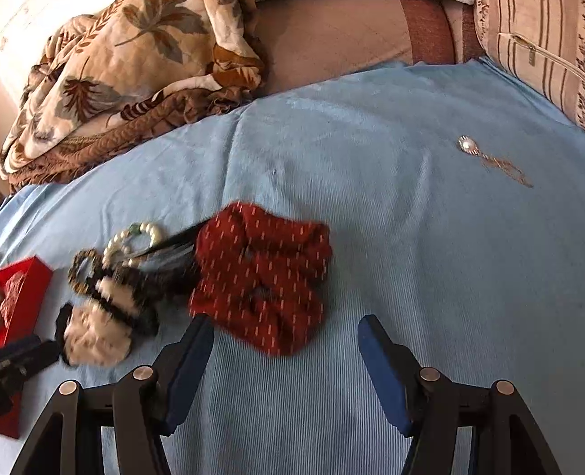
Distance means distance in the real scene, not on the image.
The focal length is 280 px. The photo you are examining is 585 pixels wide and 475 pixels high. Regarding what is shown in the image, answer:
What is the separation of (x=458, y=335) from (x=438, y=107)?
10.21 inches

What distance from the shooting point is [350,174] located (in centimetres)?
22.4

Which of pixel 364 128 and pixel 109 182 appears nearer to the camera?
pixel 364 128

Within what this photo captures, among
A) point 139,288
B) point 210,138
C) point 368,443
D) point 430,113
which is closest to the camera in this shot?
point 368,443

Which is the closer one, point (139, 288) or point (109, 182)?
point (139, 288)

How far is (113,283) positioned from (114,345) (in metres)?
0.047

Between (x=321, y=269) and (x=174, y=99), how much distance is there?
0.371m

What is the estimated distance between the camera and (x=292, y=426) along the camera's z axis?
0.122 m

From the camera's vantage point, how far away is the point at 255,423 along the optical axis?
12.7 centimetres

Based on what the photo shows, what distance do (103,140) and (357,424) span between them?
1.742 feet

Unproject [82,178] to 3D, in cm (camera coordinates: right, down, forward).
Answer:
(-39.1, -11.6, 39.9)

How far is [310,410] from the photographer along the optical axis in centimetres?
12.6

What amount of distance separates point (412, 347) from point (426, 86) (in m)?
0.335

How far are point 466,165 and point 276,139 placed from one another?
0.637ft

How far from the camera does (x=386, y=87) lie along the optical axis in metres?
0.314

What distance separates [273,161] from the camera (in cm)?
26.2

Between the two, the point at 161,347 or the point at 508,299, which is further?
the point at 161,347

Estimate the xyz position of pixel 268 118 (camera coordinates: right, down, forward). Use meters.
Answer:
(-0.030, -0.151, 0.326)

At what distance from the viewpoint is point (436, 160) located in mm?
212

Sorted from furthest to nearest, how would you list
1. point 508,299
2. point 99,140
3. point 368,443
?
1. point 99,140
2. point 508,299
3. point 368,443

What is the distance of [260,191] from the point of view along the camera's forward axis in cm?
23.9

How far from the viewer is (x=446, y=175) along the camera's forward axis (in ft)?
0.655

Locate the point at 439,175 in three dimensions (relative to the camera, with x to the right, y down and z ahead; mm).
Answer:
(121, -52, 201)
